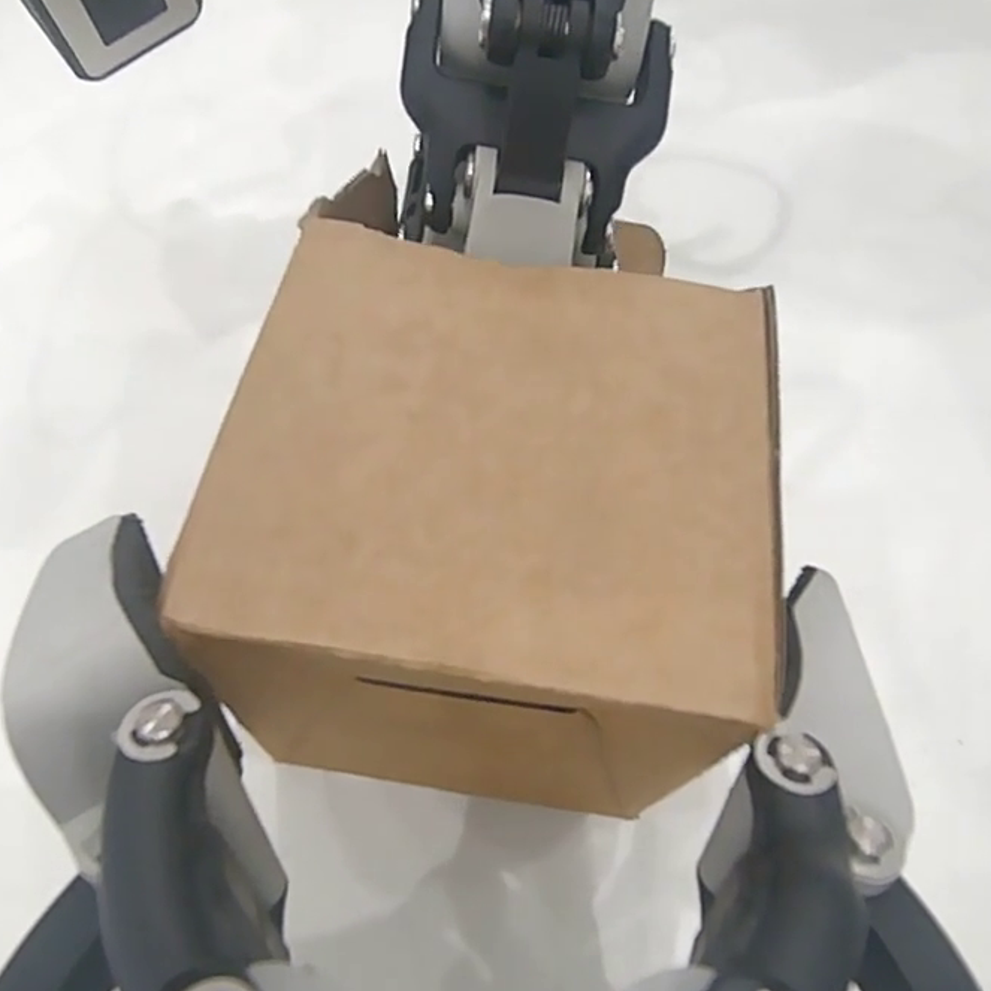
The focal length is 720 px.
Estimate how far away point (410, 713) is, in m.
0.11
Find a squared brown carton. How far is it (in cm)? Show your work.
Pixel: (479, 546)
Edges: (223, 425), (780, 612)
Span in the image = sqrt((780 - 223)^2 + (612 - 425)^2) = 588 px
Actual span: about 7.7 cm
Depth = focal length * actual span / span in the image = 720 * 7.7 / 588 = 9.4 cm
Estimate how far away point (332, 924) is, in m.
0.14
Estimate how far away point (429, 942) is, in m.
0.14
